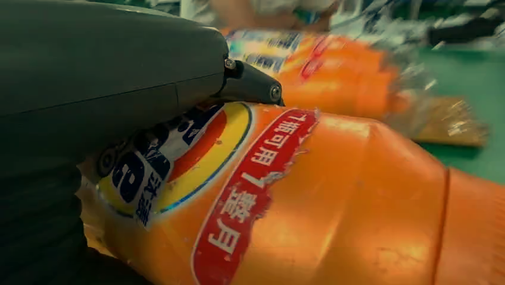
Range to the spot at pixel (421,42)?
59.9 centimeters
